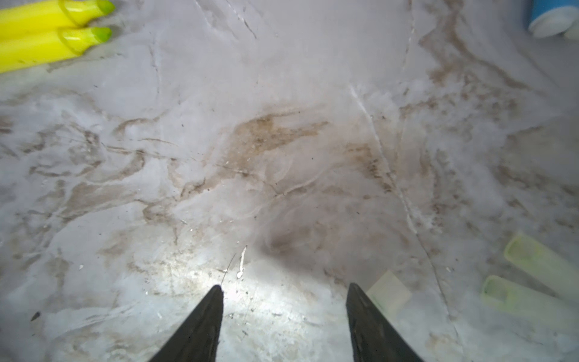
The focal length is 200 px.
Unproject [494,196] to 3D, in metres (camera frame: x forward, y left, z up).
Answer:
(0.112, -0.115, -0.009)

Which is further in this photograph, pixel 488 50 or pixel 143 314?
pixel 143 314

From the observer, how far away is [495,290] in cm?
11.1

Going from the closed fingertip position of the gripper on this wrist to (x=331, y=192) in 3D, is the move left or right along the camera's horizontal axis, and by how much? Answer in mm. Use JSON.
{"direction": "right", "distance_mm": 29}

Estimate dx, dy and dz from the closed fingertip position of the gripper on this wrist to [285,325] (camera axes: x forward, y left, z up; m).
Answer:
(0.029, -0.001, -0.033)

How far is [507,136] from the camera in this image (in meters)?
0.11

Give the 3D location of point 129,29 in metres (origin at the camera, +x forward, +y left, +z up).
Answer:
(0.129, 0.099, 0.089)

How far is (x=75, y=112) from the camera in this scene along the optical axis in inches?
5.27

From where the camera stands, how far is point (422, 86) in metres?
0.11

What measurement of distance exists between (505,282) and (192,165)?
0.19 metres

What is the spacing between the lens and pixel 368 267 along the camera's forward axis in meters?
0.12

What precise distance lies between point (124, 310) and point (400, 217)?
7.22 inches

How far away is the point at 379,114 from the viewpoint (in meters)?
0.12

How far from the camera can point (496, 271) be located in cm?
11.2

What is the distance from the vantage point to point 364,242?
0.389 ft

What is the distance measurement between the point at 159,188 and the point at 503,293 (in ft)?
0.68

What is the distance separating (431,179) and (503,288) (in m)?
0.07

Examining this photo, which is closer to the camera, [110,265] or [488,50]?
[488,50]

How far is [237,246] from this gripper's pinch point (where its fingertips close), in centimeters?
4.4

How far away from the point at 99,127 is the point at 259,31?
0.389ft

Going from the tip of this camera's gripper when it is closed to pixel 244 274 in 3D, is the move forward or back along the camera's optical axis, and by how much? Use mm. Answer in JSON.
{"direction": "forward", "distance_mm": 31}

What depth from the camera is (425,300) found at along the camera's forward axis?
0.12 m

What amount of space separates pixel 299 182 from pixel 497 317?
12.9 cm

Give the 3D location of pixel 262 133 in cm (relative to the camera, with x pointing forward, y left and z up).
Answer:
(12.3, 1.4, 2.6)
